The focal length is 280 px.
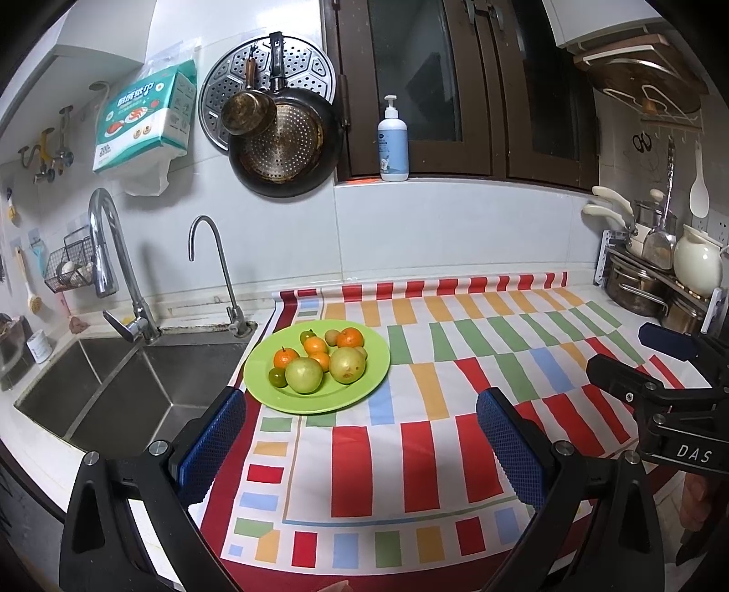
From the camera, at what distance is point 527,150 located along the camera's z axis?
1.722 feet

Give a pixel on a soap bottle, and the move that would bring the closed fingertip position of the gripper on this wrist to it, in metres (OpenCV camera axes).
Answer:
(394, 141), offset (0.066, -0.365, 0.348)

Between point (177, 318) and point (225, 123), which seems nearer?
point (225, 123)

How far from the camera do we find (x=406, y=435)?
29.6 cm

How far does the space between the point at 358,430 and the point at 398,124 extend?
53.5 cm

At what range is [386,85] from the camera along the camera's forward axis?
475mm

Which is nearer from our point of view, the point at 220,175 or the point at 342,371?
the point at 342,371

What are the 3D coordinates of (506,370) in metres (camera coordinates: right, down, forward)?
(0.217, 0.091, 0.370)

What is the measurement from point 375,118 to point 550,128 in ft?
1.550

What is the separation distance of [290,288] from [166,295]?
14.09 inches

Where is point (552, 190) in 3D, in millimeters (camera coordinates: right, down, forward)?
(463, -290, 518)

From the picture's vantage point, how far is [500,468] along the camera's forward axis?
0.773 feet

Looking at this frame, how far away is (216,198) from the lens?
510mm

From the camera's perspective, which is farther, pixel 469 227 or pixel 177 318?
pixel 177 318

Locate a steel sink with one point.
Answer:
(128, 392)

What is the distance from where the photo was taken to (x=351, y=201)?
530mm

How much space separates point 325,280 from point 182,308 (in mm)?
382

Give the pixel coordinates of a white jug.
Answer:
(697, 267)

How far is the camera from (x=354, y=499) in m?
0.228

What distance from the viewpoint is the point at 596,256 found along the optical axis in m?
0.586

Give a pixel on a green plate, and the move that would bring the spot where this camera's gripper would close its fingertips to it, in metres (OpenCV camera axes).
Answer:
[365, 387], offset (0.005, 0.065, 0.218)
